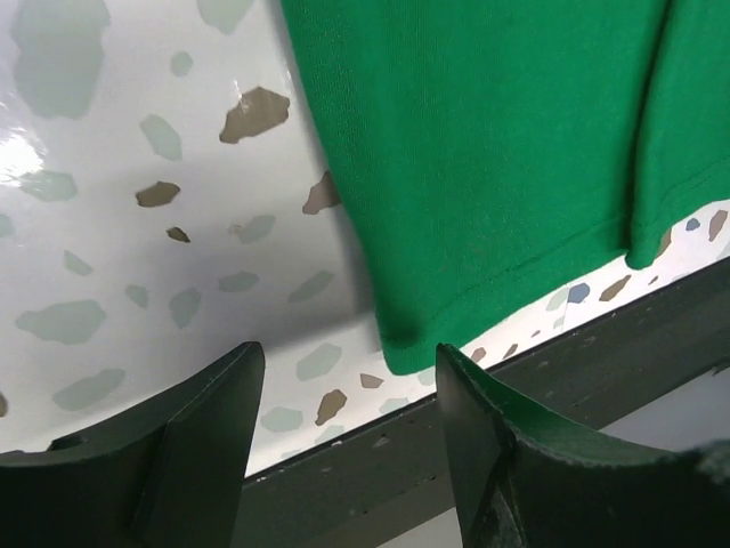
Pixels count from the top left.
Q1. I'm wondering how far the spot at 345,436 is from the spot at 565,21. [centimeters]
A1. The estimated distance from the spot at 345,436 to the spot at 565,21 is 17.8 cm.

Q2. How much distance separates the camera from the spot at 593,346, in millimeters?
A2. Measured from the camera, the spot at 593,346 is 241 mm away.

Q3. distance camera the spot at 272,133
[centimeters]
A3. From where the picture was taken, the spot at 272,133 is about 11.5 cm away.

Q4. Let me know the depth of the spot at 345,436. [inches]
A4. Relative to the camera, the spot at 345,436 sits at a depth of 7.9 in.

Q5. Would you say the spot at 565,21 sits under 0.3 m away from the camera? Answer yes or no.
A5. yes

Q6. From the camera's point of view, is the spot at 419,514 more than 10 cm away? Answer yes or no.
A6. yes

